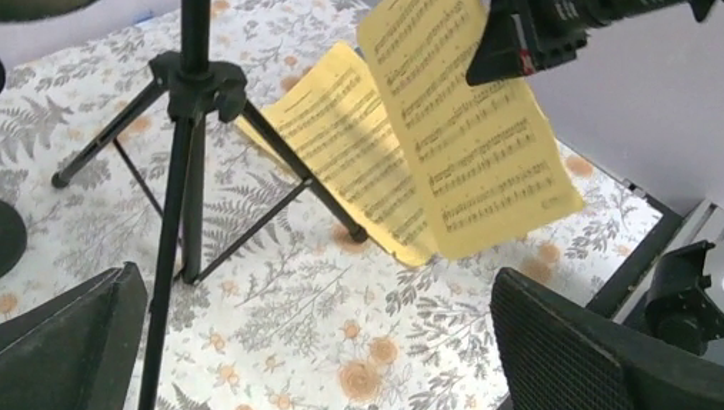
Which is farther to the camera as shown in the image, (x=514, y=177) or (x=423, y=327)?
(x=423, y=327)

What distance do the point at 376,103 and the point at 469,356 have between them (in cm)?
36.2

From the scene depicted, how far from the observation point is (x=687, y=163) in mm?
876

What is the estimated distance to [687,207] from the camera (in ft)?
2.96

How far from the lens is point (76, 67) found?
0.79 meters

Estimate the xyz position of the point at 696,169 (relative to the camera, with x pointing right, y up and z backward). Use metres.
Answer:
(0.460, 0.050, -0.873)

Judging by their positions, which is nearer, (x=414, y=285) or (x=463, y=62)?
(x=463, y=62)

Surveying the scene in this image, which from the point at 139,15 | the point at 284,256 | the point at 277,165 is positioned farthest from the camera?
the point at 139,15

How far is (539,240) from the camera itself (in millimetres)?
767

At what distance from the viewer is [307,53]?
0.91m

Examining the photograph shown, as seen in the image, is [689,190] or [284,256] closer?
[284,256]

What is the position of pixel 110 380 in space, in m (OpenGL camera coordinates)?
(-0.051, -0.036, -0.122)

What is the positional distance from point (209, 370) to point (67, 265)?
0.19 meters

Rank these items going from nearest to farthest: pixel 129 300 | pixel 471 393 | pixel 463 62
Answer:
pixel 129 300, pixel 463 62, pixel 471 393

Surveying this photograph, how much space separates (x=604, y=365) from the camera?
0.298ft

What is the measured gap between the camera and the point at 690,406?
0.231 feet

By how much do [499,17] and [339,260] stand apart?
308 millimetres

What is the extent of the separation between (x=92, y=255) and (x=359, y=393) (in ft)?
1.00

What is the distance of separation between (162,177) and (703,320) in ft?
1.87

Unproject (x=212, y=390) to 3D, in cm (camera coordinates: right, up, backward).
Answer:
(-13.8, -17.0, -55.8)

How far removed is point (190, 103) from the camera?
0.41 metres

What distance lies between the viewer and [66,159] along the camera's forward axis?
68.9cm

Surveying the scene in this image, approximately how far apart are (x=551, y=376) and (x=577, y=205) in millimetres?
460
